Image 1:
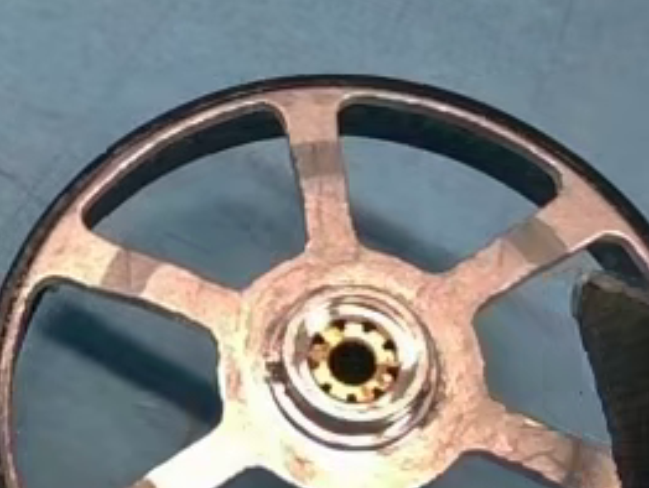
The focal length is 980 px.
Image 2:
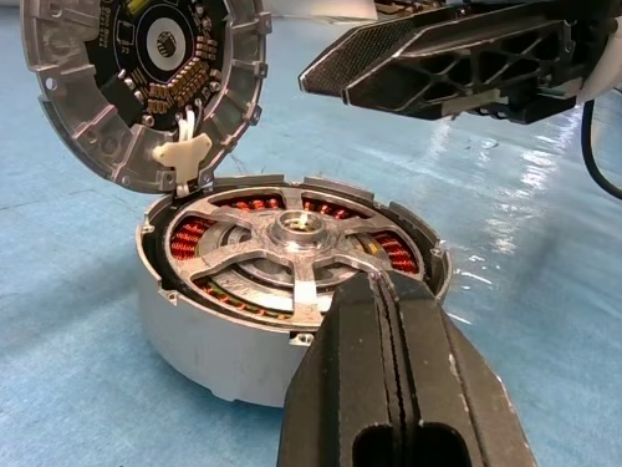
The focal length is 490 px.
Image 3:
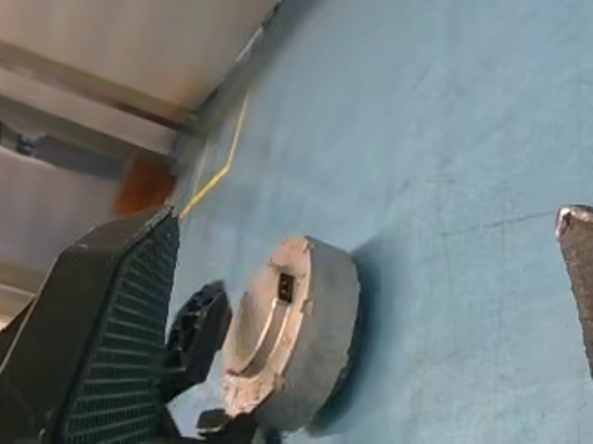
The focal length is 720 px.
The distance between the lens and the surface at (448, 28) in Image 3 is 35.8 centimeters.
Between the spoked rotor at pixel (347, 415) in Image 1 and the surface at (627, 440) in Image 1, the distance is 2.8 centimeters.
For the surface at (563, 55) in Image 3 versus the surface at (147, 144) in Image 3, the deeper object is the surface at (147, 144) in Image 3.
